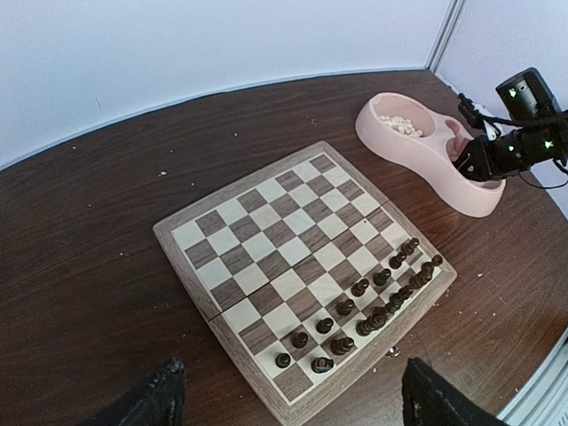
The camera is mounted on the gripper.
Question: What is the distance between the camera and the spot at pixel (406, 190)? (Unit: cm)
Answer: 45.8 cm

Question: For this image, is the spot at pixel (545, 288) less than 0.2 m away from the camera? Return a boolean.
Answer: False

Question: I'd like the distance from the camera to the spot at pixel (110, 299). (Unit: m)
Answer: 0.315 m

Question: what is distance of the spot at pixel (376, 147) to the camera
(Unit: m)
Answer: 0.488 m

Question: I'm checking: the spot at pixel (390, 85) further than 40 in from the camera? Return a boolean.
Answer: False

